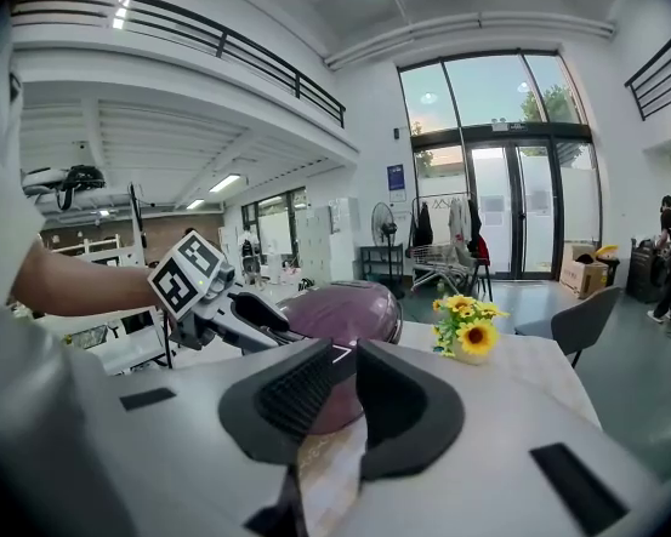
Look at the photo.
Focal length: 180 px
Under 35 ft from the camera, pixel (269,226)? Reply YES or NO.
YES

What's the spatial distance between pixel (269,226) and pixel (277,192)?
3.5 ft

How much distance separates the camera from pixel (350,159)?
9.8 ft

